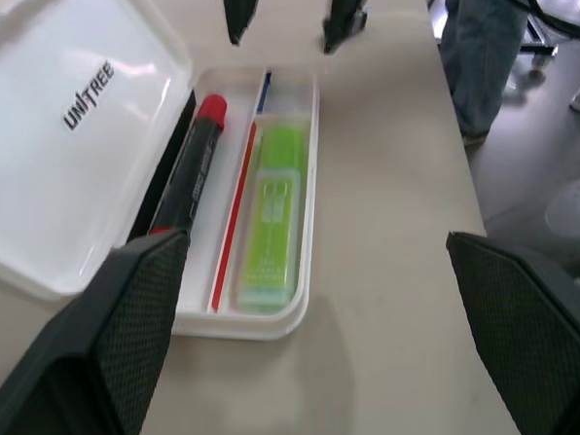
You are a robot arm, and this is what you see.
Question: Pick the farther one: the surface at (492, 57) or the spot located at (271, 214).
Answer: The surface at (492, 57)

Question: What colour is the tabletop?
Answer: The tabletop is beige.

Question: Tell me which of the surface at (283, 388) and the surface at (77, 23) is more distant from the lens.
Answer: The surface at (77, 23)

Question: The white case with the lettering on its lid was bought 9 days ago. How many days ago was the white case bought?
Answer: The white case was bought 9 days ago.

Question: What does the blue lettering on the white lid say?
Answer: The lettering is black, and it says UNITREE.

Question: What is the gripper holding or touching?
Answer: The gripper isn't holding anything; its jaws are open.

